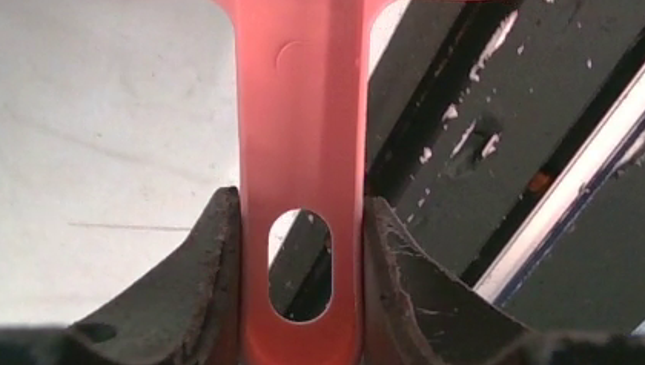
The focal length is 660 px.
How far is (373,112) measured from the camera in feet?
0.714

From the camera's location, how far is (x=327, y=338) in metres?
0.136

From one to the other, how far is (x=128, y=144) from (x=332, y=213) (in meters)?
0.112

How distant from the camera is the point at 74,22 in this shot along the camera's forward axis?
194 millimetres

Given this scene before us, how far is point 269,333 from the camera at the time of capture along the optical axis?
0.441 ft

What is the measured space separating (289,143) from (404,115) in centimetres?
9.7

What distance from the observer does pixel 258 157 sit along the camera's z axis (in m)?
0.129

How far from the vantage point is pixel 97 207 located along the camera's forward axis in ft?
0.770

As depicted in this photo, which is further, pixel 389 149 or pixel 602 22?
pixel 389 149

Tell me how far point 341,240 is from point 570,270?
15.0 cm

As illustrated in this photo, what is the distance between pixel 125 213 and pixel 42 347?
0.208m

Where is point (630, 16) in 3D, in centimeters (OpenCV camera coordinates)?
(9.3, -5.0, 19.4)

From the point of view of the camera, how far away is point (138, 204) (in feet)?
0.769

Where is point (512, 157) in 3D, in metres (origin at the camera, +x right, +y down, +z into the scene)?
(0.064, -0.009, 0.224)

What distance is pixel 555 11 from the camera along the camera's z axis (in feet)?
0.634

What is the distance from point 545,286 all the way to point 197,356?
212 mm

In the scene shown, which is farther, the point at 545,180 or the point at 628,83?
the point at 545,180

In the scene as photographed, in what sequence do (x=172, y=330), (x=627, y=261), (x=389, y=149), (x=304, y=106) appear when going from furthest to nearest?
(x=627, y=261), (x=389, y=149), (x=304, y=106), (x=172, y=330)

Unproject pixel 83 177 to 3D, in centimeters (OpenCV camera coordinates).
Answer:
(-8.2, -0.2, 22.7)

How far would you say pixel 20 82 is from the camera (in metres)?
0.205

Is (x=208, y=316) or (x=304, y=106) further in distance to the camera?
(x=304, y=106)

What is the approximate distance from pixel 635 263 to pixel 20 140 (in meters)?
0.224

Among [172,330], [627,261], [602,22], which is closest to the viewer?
[172,330]
